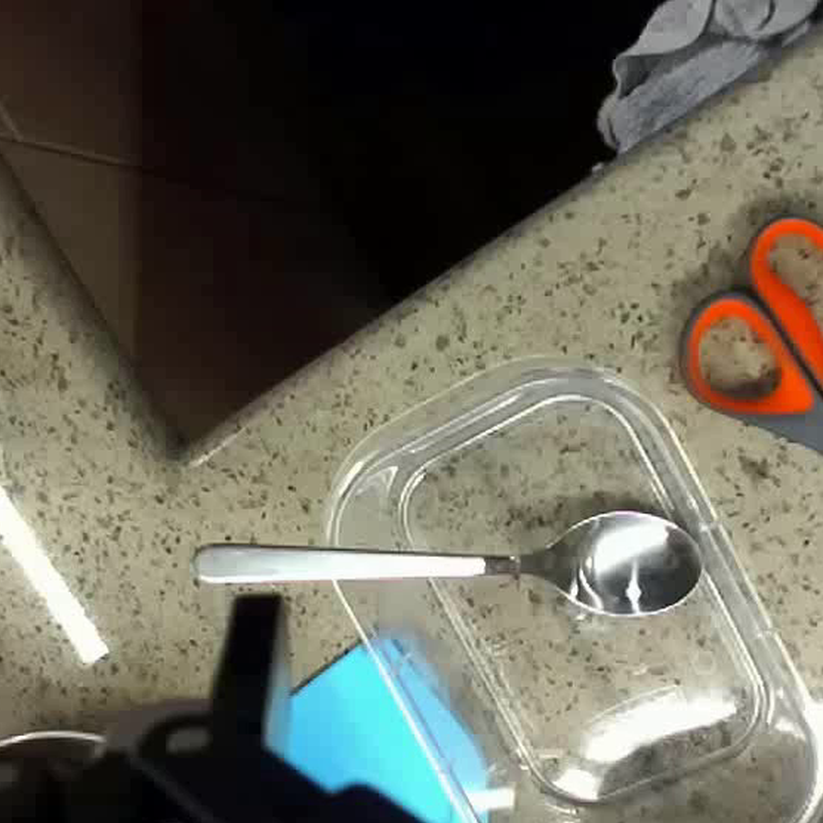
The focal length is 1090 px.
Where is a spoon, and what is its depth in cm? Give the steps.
Position in the image: (619, 560)
Edge pixels: (194, 563), (699, 563)
Size in pixels = 699 − 194 = 505 px
Physical size ≈ 18.0 cm
Distance = focal length × physical size / size in pixels = 1090 × 18.0 / 505 = 38.9 cm
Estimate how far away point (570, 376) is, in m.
0.403
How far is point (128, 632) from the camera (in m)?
0.476
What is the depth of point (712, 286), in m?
0.385
